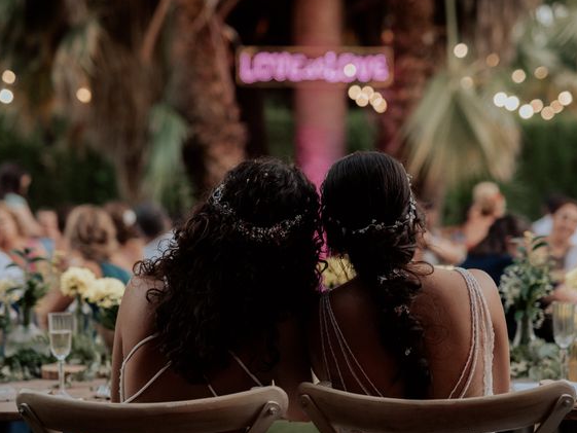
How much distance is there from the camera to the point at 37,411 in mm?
2141

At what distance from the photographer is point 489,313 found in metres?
2.41

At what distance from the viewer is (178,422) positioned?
2054mm

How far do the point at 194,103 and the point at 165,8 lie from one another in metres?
0.88

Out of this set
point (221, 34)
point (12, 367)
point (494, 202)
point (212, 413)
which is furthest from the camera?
point (221, 34)

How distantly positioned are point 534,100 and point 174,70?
143 inches

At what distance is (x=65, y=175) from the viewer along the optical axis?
13.7 m

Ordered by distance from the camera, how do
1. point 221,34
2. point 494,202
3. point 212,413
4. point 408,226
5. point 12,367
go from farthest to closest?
point 221,34, point 494,202, point 12,367, point 408,226, point 212,413

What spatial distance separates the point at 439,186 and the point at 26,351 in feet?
17.2

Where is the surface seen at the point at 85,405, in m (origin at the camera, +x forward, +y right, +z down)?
(2.08, -0.46, 0.43)

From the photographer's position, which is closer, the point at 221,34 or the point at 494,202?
the point at 494,202

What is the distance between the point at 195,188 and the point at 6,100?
179 centimetres

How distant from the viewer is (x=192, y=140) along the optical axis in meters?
8.10

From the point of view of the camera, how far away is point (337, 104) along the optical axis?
328 inches

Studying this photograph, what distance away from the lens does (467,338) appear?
238 centimetres

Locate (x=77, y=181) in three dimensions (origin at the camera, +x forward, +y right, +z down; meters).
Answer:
(13.75, -3.14, -0.52)

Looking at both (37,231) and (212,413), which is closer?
(212,413)

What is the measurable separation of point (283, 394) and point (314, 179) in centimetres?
608

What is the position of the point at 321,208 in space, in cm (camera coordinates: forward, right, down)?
(252, 9, -2)

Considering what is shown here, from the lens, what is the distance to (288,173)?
2480mm

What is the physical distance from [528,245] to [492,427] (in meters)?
1.60

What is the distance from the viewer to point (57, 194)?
1370 centimetres
